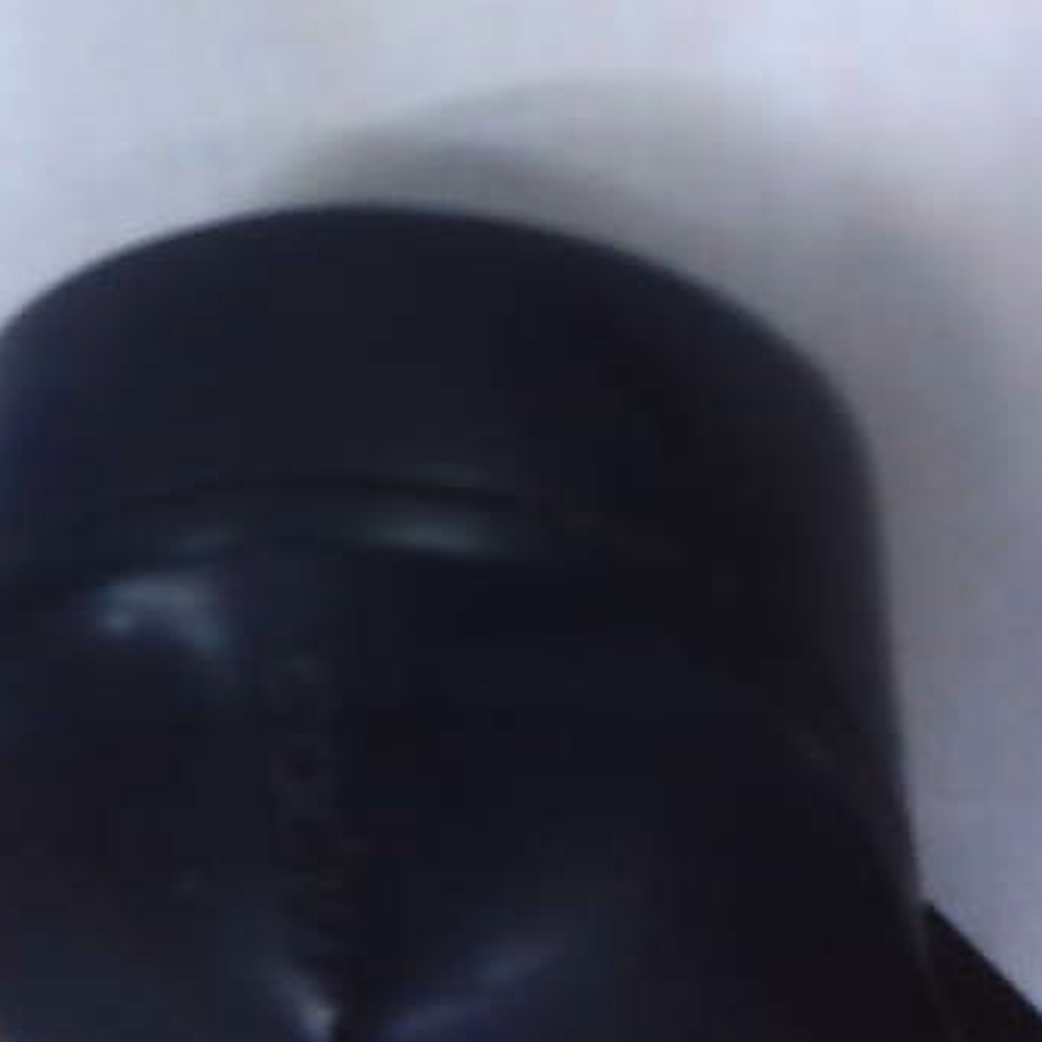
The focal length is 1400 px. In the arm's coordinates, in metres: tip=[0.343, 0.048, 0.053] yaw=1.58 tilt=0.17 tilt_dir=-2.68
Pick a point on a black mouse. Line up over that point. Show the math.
Black mouse: pixel (414, 719)
Going straight down, the gripper lands at: (352, 929)
Offset right in the picture ≈ 0.005 m
Offset up in the picture ≈ 0.025 m
Picture right, in the arm's axes = (cos(yaw), sin(yaw)) = (cos(1.58), sin(1.58)) = (-0.009, 1.000)
Picture up, in the arm's axes = (-sin(yaw), cos(yaw)) = (-1.000, -0.009)
Move = offset right * picture right + offset up * picture up = 0.005 * (-0.009, 1.000) + 0.025 * (-1.000, -0.009) = (-0.025, 0.005) m
New position = tip + move = (0.343, 0.048) + (-0.025, 0.005) = (0.318, 0.053) m
Distance to move = sqrt((-0.025)^2 + 0.005^2) = 0.025 m
Lined up already (within 0.02 m)? 0.025 >= 0.02, so no
